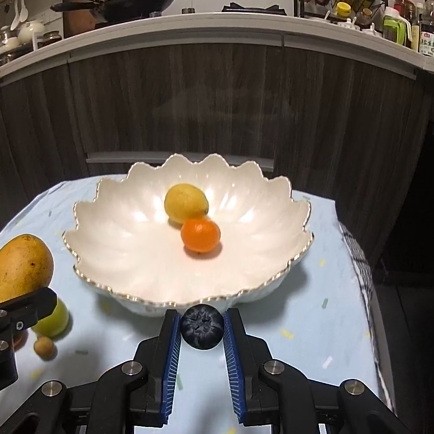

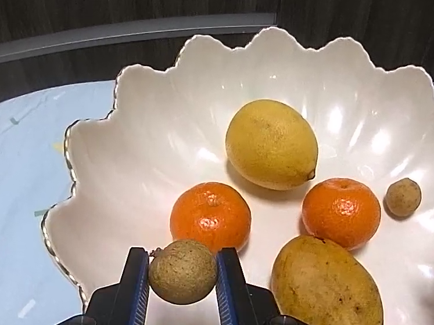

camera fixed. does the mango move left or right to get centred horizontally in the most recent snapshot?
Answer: Left
